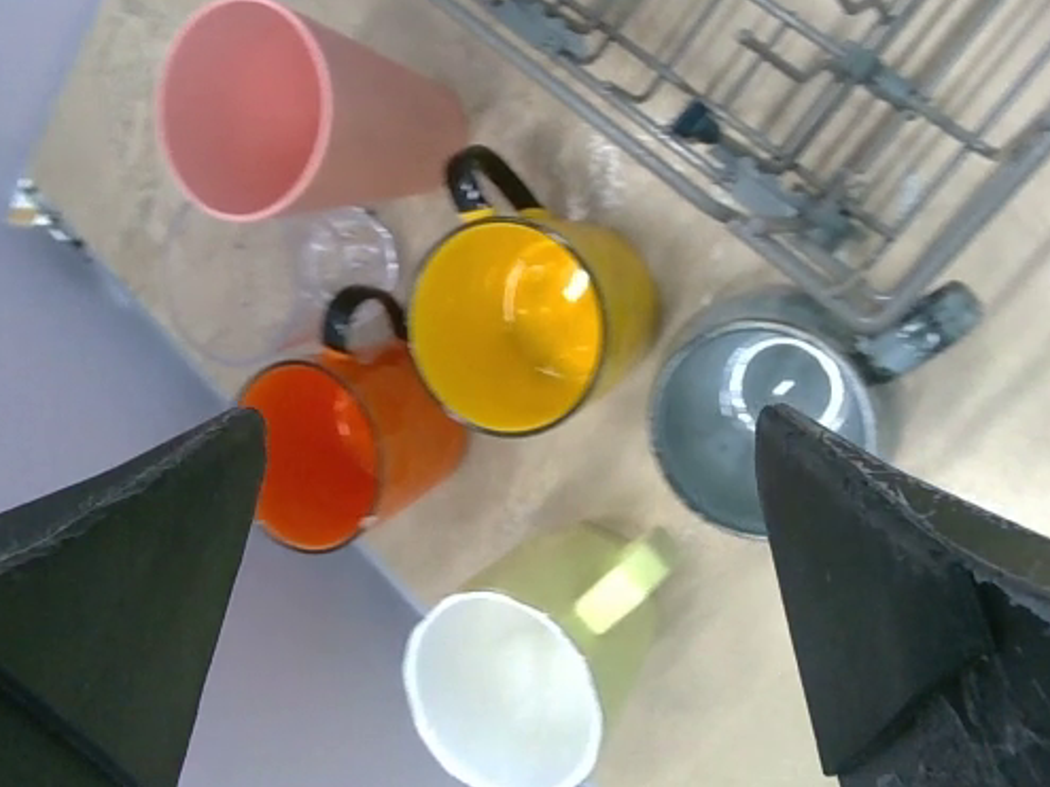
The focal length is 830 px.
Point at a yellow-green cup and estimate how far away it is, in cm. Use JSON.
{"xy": [522, 662], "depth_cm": 37.3}
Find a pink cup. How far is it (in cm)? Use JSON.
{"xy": [285, 117], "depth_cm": 38.5}
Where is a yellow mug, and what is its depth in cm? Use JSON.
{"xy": [531, 312], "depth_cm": 41.1}
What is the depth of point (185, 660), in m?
0.115
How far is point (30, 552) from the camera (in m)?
0.083
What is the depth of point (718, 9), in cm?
36.9
